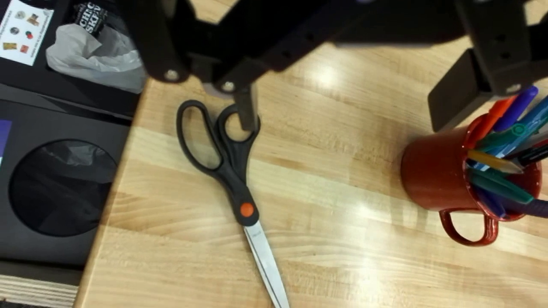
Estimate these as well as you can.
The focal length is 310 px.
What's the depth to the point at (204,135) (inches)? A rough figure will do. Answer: 9 in
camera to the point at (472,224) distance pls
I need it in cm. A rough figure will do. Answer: 32 cm
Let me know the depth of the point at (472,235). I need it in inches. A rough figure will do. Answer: 12 in
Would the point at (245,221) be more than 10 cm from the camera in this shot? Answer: Yes
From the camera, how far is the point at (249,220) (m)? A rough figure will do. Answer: 0.22 m
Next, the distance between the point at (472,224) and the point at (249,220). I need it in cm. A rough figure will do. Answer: 24 cm
